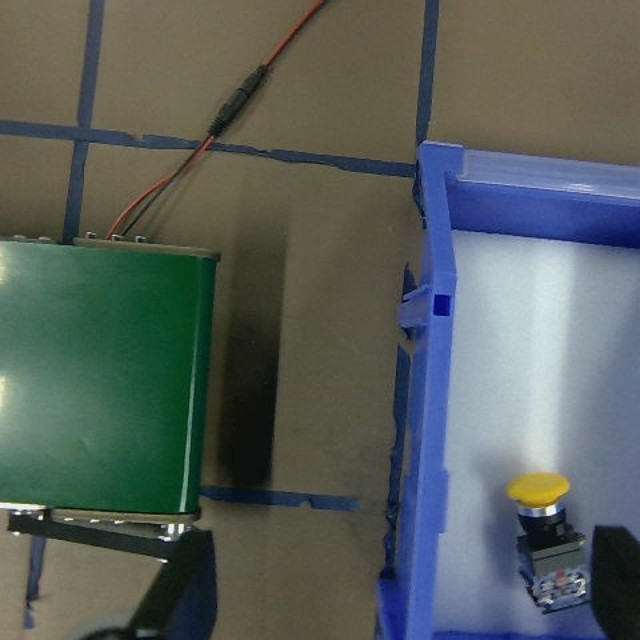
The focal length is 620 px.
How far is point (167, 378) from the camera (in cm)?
36.2
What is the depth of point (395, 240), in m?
0.440
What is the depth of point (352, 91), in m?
0.441
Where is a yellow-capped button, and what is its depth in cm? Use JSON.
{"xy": [534, 490], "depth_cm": 38.3}
